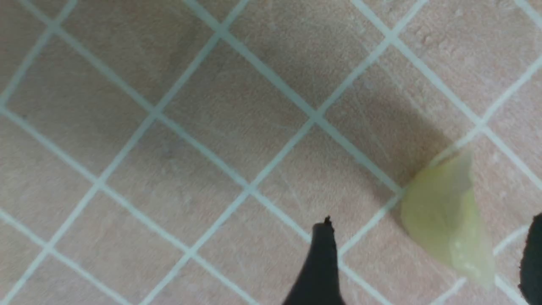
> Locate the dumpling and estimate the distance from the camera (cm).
(444, 220), 14 cm
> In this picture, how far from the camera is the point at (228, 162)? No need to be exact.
16 cm
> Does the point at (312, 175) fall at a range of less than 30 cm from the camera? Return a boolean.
true
